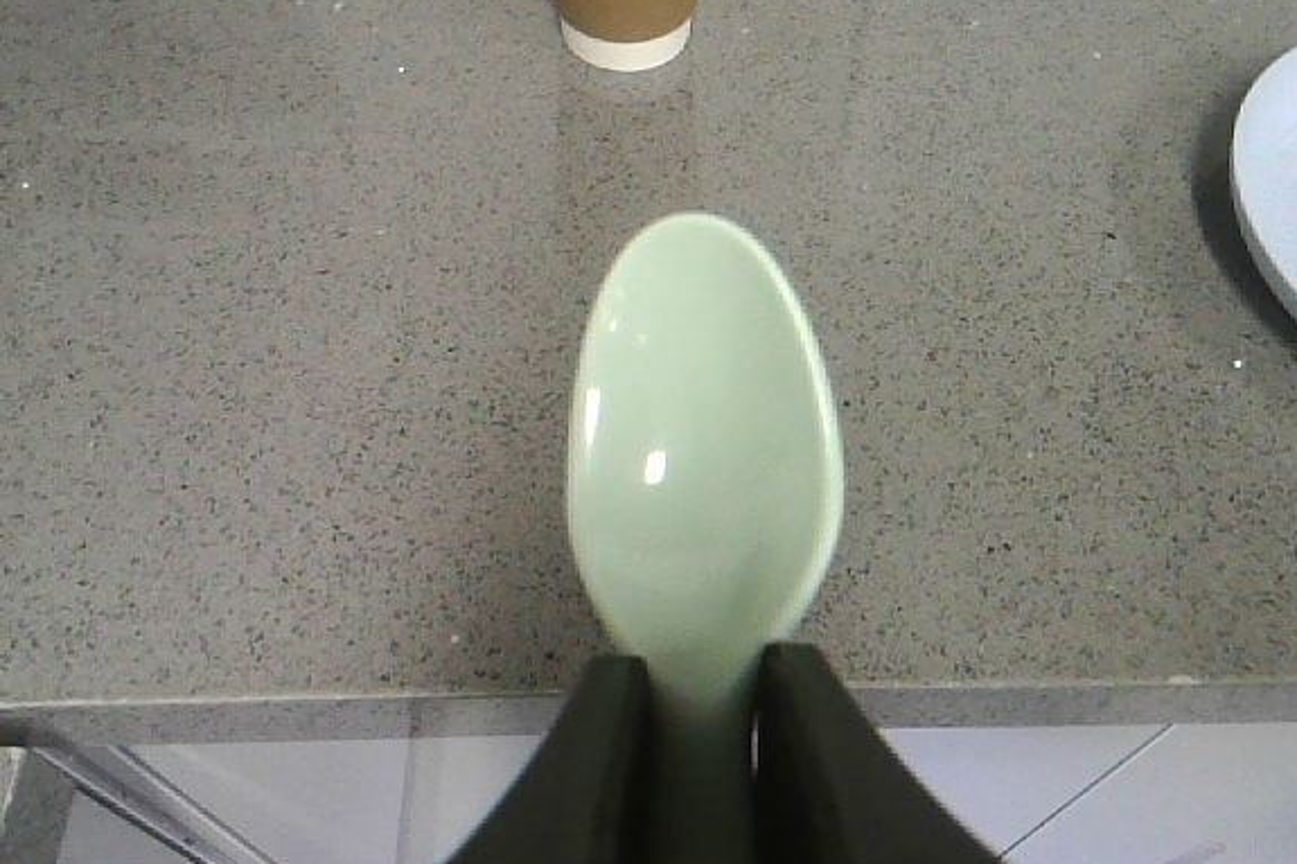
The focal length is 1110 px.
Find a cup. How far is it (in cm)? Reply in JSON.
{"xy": [623, 3], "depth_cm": 46.6}
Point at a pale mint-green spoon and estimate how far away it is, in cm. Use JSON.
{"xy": [704, 454], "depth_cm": 12.7}
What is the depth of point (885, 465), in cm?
39.6
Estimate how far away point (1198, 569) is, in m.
0.379
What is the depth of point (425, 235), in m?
0.445
